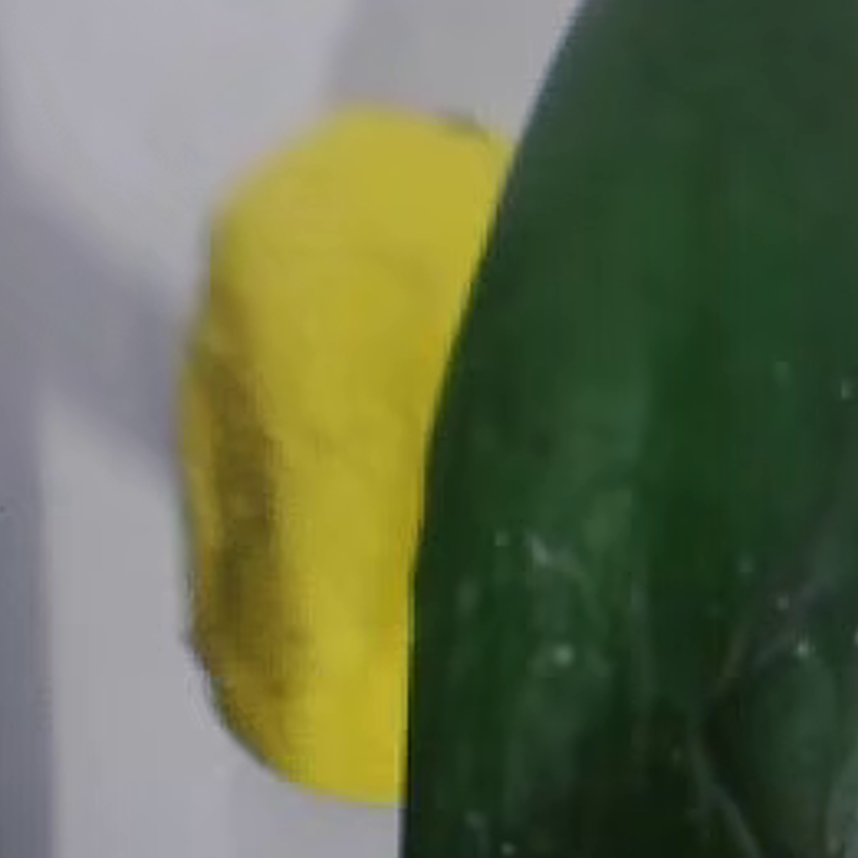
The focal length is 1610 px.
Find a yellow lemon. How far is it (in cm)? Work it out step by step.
Position in the image: (320, 534)
Edges: (263, 756), (374, 108)
Span in the image = √((374 − 263)² + (756 − 108)²) = 657 px
Real span ≈ 6.2 cm
Distance from the camera = focal length × real span / span in the image = 1610 × 6.2 / 657 = 15.2 cm
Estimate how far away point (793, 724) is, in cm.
10.3
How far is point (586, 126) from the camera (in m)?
0.099
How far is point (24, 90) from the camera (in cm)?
19.2
